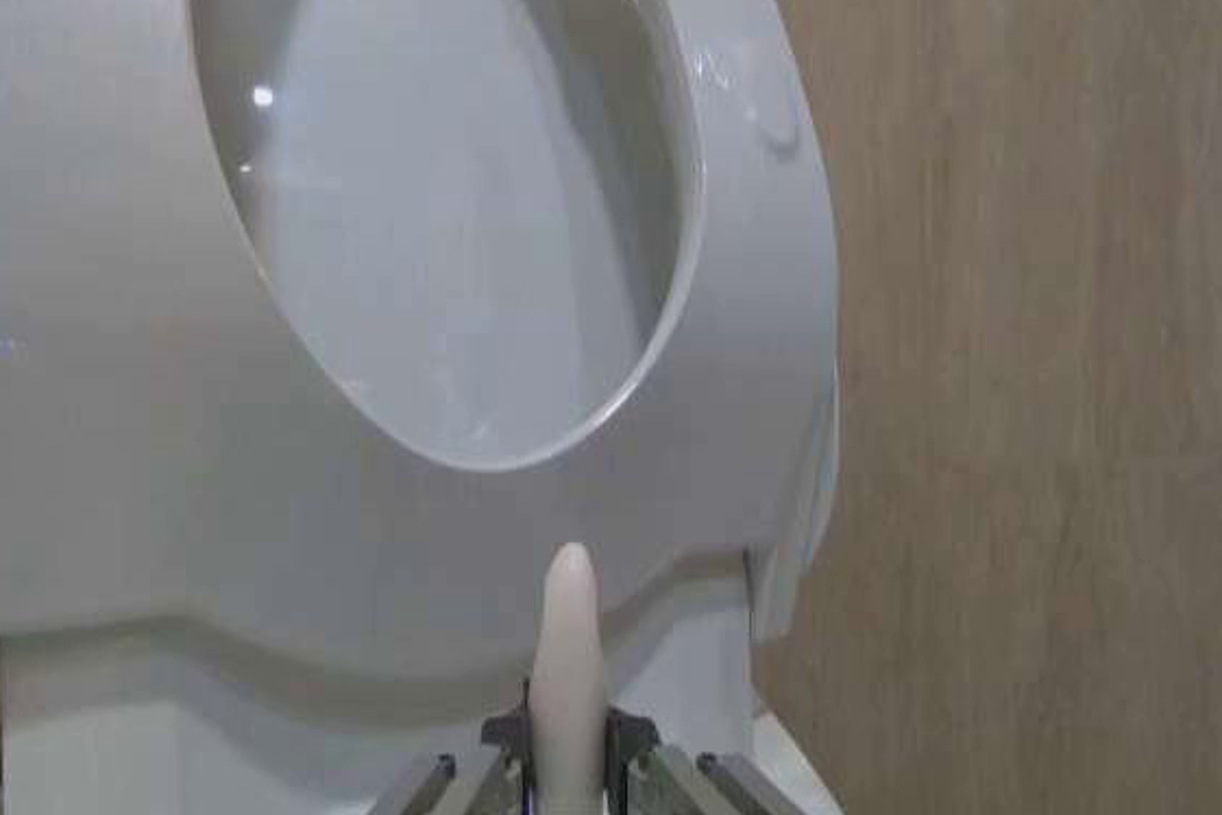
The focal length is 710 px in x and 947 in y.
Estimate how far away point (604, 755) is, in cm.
18.4
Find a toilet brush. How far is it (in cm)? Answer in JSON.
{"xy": [567, 678], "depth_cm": 18.2}
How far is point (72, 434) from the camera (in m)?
0.19
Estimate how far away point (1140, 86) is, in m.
0.48
